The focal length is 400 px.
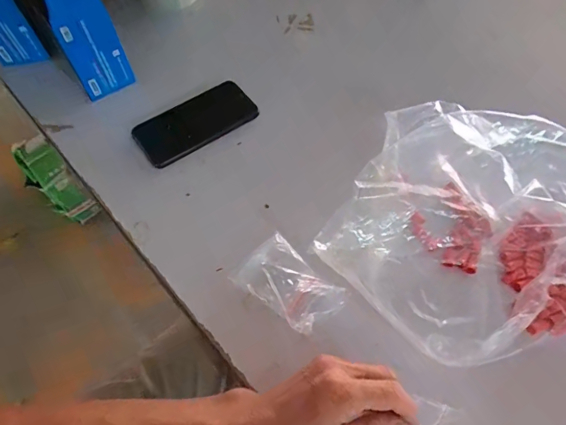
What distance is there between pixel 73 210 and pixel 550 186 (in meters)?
1.261

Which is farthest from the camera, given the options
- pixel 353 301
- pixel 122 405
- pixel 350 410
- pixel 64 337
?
pixel 64 337

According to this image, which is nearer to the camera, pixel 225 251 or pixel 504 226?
pixel 504 226

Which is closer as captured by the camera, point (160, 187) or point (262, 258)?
point (262, 258)

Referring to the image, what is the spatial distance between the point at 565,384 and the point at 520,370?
39 millimetres

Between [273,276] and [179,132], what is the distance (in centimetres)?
32.1

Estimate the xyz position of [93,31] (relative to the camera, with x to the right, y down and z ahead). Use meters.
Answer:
(-0.262, -0.250, 0.556)

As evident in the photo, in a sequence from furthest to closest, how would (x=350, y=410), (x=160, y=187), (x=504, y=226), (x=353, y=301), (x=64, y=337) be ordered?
(x=64, y=337), (x=160, y=187), (x=504, y=226), (x=353, y=301), (x=350, y=410)

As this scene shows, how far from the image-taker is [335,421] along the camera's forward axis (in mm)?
303

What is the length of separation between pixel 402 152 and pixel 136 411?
36.8 centimetres

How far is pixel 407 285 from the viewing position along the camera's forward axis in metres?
0.429

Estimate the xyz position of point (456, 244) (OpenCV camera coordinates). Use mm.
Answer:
(189, 35, 440)

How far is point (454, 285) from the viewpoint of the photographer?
432mm

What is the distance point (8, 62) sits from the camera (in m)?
0.652

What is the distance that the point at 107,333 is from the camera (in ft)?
4.004

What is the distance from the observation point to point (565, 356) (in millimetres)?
400

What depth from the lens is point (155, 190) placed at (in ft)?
1.989

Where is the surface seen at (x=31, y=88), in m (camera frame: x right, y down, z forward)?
(-0.447, -0.220, 0.716)

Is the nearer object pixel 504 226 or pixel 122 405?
pixel 122 405

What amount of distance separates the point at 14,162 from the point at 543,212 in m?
1.477

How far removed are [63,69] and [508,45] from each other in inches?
29.80

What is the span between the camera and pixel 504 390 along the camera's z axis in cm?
41.1

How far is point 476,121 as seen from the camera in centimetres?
47.2
